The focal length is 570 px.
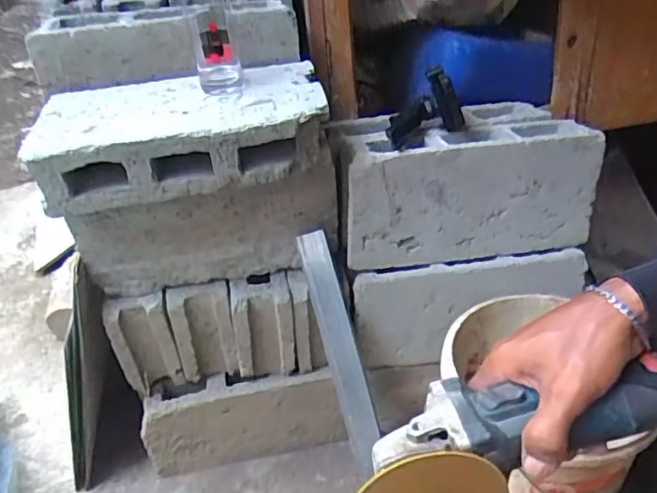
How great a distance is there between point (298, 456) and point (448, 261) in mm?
484

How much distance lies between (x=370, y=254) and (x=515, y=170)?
0.838ft

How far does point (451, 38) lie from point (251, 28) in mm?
380

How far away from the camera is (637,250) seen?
155.2cm

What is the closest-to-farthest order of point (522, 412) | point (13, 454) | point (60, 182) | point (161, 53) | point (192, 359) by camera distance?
point (522, 412) < point (60, 182) < point (161, 53) < point (192, 359) < point (13, 454)

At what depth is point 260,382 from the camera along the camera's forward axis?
1.007 metres

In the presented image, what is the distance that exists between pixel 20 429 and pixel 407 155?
39.17 inches

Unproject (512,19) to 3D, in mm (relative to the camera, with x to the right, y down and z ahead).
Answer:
(342, -421, 1059)

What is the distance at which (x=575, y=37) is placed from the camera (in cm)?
105.1

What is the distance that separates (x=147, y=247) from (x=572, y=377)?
683 millimetres

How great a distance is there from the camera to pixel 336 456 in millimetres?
1091

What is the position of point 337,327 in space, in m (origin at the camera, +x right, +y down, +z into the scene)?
(0.015, 0.133, 0.935)

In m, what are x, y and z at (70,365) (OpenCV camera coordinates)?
(-0.424, 0.196, 0.939)

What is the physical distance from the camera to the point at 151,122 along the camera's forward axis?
74.0 cm

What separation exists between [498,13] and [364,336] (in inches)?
24.48

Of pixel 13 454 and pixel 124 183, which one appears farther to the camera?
pixel 13 454

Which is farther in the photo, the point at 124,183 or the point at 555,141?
the point at 555,141

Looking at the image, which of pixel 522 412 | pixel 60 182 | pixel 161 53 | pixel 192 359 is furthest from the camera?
pixel 192 359

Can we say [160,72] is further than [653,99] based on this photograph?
No

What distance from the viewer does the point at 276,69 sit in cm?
86.5

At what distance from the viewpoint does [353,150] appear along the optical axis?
88.6 centimetres

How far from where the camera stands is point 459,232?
90.9 cm

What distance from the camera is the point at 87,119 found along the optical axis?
76.3cm
